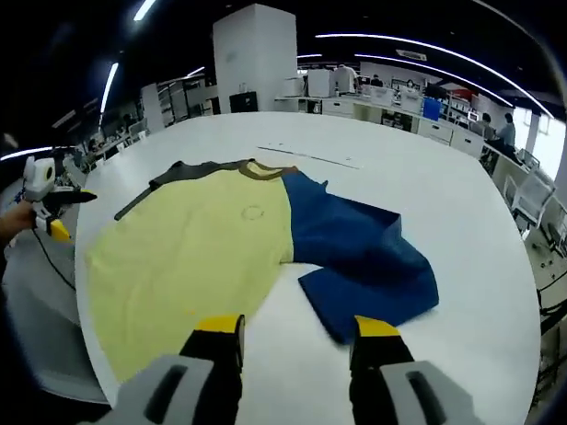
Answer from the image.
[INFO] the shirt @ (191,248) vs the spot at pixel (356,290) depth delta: 63 mm
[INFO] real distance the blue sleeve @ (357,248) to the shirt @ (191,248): 204 mm
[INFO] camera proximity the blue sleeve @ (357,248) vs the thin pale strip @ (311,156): the blue sleeve
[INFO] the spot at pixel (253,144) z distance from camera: 565 mm
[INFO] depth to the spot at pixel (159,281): 190 mm
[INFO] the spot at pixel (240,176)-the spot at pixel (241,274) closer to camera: the spot at pixel (241,274)
